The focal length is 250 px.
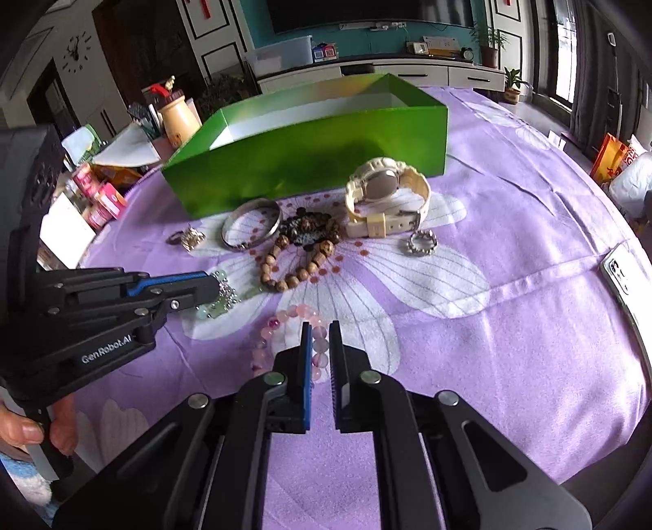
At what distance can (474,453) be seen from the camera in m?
0.04

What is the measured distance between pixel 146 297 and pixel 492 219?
0.817 ft

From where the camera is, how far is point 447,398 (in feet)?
0.20

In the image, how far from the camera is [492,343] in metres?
0.12

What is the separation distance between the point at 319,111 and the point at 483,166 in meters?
0.26

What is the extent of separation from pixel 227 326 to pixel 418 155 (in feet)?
0.70

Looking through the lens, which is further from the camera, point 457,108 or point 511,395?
point 457,108

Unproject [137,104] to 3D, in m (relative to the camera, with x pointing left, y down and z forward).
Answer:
(0.484, -0.424, 0.419)

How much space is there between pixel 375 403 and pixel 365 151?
19.6 centimetres

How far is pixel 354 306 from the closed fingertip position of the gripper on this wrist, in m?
0.03

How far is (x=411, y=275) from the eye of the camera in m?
0.16

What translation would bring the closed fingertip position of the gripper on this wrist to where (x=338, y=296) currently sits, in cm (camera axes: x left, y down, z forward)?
(-0.9, -1.6, 3.1)

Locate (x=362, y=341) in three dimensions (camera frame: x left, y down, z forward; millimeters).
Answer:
(-24, 44, 139)

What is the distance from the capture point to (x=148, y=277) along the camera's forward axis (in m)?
0.13

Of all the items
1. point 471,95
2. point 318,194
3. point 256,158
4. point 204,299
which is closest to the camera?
point 204,299

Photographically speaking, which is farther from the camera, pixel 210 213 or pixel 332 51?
pixel 332 51

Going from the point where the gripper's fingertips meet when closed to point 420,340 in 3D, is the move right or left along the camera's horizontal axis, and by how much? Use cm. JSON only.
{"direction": "right", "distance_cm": 5.6}

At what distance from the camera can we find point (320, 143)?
0.636 feet

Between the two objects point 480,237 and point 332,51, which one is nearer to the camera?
point 480,237

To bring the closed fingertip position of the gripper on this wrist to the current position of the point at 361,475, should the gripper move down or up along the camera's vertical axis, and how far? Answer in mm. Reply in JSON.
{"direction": "down", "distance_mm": 67}

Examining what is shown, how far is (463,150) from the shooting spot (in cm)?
24.5

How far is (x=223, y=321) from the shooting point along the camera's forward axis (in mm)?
166

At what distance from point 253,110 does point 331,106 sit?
0.408ft

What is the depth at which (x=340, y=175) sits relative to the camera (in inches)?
8.66

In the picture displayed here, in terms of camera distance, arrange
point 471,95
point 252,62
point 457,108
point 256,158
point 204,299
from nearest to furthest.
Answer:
point 204,299, point 256,158, point 457,108, point 471,95, point 252,62

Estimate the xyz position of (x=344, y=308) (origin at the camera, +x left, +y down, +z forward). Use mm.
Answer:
(-14, 26, 155)

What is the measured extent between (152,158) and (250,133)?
217 millimetres
